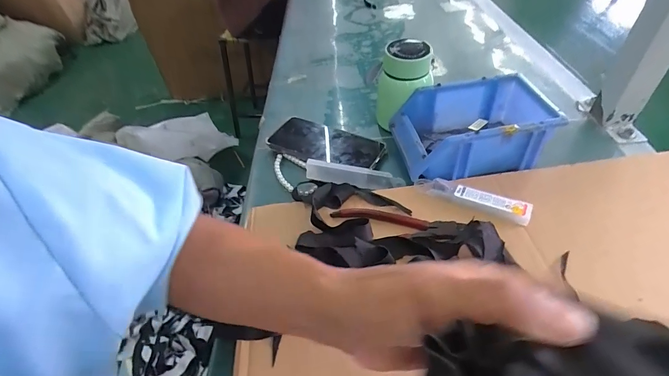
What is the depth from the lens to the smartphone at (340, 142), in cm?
48.9
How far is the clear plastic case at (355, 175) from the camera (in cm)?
42.9
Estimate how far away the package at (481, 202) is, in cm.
38.8
